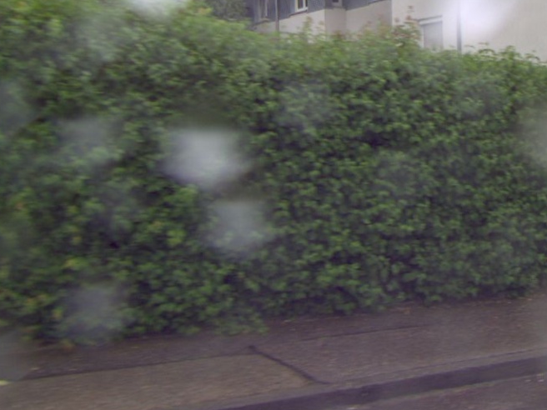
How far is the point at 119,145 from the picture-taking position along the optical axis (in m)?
5.71

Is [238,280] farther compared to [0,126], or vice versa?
[238,280]

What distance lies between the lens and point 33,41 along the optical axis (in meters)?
5.50

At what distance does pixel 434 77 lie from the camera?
22.6 feet

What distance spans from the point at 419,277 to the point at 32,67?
3.68 metres

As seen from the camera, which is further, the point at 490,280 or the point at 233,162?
the point at 490,280

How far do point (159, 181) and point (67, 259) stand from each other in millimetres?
864

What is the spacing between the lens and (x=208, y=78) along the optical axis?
6.08 meters

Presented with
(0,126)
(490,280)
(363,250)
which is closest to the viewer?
(0,126)

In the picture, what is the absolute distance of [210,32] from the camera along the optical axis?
241 inches

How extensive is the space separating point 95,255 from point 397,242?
2503 mm

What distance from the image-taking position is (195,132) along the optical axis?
589 cm

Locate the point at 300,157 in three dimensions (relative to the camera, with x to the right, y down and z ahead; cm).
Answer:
(21, -36, 633)

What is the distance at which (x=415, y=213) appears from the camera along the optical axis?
7.08 m

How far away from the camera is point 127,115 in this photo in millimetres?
5769

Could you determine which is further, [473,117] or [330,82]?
[473,117]

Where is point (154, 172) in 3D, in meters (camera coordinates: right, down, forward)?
(-0.84, -0.23, 5.90)

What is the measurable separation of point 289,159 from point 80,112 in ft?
5.28

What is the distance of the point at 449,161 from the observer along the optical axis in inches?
279

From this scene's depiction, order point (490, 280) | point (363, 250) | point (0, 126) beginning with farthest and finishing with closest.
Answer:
point (490, 280) > point (363, 250) > point (0, 126)

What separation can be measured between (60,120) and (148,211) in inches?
33.7

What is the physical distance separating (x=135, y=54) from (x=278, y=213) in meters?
1.61

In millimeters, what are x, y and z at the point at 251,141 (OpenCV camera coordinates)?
(-164, -469, 6242)
